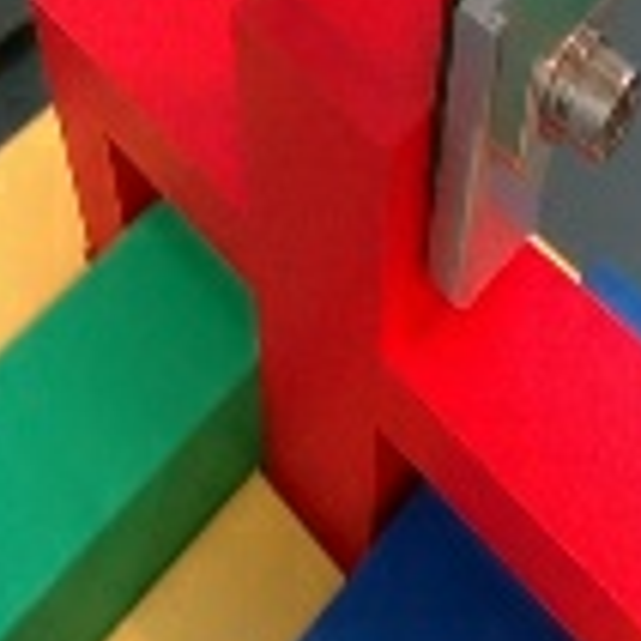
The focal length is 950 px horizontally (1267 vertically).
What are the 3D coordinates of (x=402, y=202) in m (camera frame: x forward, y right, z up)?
(0.126, 0.011, 0.012)

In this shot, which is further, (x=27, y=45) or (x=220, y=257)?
(x=27, y=45)

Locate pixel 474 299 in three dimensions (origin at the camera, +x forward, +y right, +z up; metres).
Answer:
(0.138, 0.023, 0.002)

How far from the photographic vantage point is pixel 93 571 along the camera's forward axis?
0.17 m

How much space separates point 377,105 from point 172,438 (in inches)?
2.88

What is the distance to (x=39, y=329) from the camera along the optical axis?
0.19 metres

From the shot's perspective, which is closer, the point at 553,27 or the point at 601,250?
the point at 553,27

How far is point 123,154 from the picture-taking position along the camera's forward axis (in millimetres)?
200

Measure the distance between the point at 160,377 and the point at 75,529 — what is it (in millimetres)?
27

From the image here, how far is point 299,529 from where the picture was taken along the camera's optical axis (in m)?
0.20

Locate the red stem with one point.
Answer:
[347, 142]

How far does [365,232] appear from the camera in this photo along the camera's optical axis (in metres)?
0.13

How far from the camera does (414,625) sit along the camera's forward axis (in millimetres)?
159

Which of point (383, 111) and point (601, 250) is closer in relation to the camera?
point (383, 111)

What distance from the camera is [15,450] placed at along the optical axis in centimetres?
17.4

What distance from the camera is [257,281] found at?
16.4 centimetres

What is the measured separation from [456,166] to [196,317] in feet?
0.26

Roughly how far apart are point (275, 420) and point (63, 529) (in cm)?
4.3
